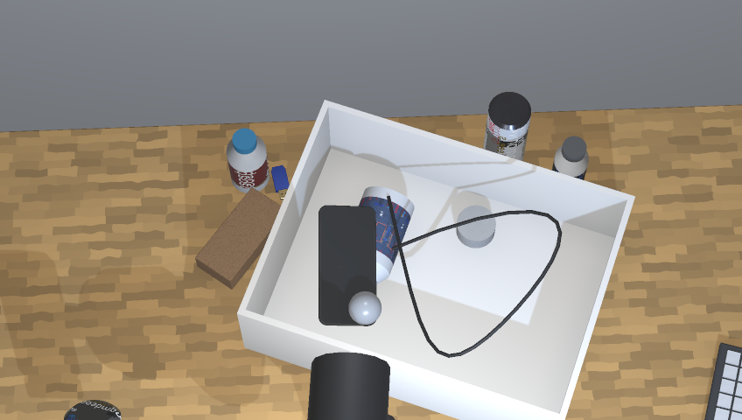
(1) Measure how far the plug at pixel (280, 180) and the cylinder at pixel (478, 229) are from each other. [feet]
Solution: 0.9 ft
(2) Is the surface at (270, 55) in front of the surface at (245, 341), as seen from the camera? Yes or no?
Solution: No
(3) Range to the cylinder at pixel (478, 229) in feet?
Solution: 6.9 ft
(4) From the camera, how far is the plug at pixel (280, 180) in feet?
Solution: 7.0 ft
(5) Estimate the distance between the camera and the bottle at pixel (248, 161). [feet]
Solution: 6.8 ft
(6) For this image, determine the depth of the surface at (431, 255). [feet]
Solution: 6.9 ft
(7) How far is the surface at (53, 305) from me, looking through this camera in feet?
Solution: 6.8 ft
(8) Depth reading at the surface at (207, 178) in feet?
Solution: 7.1 ft
